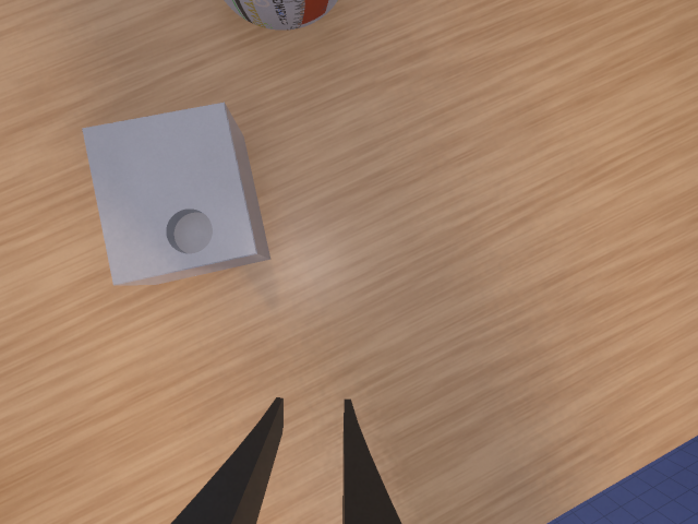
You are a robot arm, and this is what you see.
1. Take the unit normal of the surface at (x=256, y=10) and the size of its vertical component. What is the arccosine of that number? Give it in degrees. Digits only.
81
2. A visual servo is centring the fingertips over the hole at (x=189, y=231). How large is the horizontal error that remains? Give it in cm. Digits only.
9.4
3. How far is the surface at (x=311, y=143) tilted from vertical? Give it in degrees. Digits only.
90
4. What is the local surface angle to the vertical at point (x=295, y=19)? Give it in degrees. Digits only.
12
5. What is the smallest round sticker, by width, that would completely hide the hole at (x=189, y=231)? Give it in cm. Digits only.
2.0
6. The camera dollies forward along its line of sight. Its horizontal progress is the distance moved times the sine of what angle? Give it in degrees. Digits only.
5
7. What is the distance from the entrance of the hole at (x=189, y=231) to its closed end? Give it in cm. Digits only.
0.8
